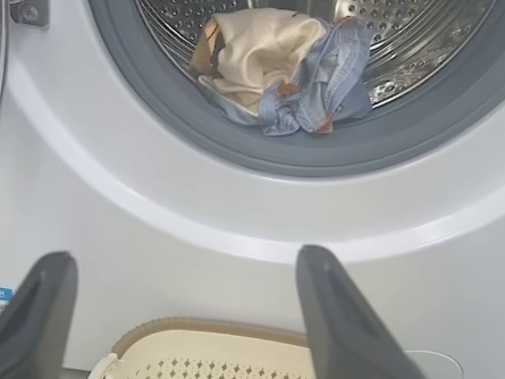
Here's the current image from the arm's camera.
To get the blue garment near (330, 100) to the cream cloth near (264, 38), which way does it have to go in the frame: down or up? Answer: up
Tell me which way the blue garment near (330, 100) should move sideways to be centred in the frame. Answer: left
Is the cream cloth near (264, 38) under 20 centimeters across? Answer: yep
